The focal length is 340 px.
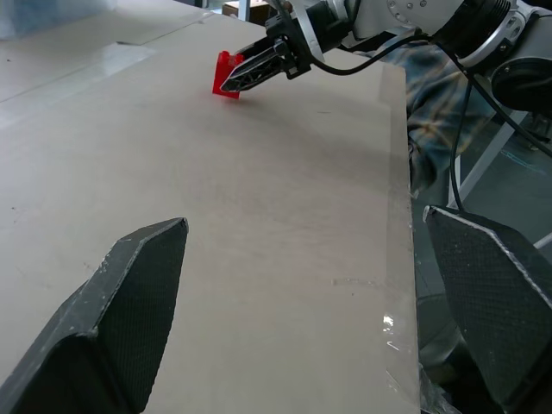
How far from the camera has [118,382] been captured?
2.42 inches

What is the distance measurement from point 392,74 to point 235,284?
52.0 centimetres

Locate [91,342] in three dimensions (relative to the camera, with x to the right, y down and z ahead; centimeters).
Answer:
(-3.1, 2.3, 5.6)

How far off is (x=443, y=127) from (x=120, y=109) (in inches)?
25.14

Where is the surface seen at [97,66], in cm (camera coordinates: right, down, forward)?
(-20.4, -16.1, 38.4)

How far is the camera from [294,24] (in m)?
0.320

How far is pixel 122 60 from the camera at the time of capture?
1.340 feet

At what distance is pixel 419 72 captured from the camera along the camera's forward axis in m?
0.773

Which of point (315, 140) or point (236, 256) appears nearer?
point (236, 256)

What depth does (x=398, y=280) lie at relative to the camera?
0.764ft

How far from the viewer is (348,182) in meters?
0.313

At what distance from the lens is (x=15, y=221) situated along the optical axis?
0.669 feet

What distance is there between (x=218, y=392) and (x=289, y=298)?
0.067 meters

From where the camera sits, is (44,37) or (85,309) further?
(44,37)

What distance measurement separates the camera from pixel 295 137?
353 mm

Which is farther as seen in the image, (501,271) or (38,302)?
(38,302)

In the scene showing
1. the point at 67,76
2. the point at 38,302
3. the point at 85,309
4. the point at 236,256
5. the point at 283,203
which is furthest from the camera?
the point at 67,76

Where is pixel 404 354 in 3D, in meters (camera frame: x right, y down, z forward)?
(0.072, 0.083, 0.190)

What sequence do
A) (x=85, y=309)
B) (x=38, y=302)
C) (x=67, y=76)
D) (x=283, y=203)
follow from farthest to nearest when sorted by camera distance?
(x=67, y=76), (x=283, y=203), (x=38, y=302), (x=85, y=309)

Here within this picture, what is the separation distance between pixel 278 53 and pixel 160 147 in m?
0.151

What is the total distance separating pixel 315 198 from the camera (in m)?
0.284

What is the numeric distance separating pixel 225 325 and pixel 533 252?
14.8cm

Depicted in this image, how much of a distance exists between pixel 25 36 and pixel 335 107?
379 mm
